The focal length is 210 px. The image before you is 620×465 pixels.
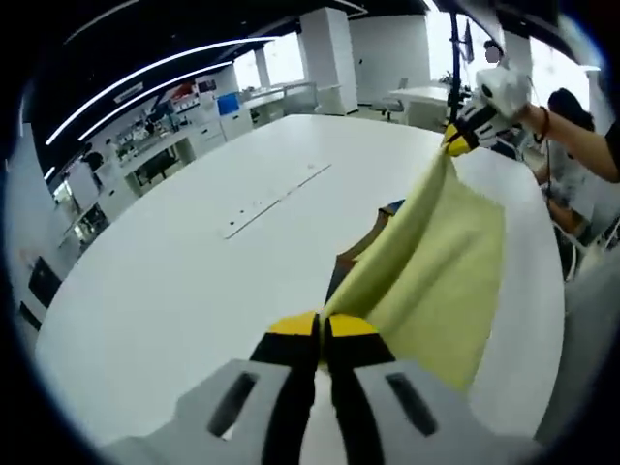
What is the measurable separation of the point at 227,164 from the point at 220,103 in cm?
199.0

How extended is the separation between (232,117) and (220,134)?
237mm

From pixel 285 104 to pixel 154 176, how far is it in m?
2.059

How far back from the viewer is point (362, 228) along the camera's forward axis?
1.006ft

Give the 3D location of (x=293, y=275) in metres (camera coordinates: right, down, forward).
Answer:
(-0.034, 0.059, 0.261)

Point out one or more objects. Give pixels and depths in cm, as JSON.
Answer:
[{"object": "white table", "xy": [174, 281], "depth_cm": 27.2}]

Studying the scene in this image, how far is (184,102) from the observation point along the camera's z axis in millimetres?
4370

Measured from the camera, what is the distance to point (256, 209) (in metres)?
0.379

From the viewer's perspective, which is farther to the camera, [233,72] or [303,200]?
[233,72]

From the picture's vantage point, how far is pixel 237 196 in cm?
43.2

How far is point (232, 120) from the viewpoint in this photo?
75.71 inches

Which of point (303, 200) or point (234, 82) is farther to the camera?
point (234, 82)

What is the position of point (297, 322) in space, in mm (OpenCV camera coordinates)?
(-11, 47, 97)

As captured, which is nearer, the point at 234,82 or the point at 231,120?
the point at 231,120

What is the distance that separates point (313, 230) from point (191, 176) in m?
0.540

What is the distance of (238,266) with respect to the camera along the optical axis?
0.282m

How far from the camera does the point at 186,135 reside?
1.601 metres

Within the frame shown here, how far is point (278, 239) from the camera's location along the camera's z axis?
31.3cm
